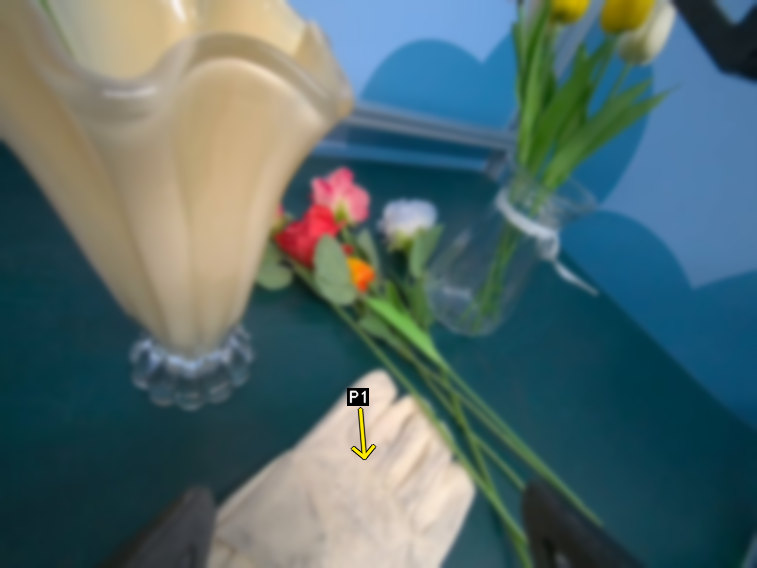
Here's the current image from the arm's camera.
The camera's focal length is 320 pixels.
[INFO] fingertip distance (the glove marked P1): 17.2 centimeters
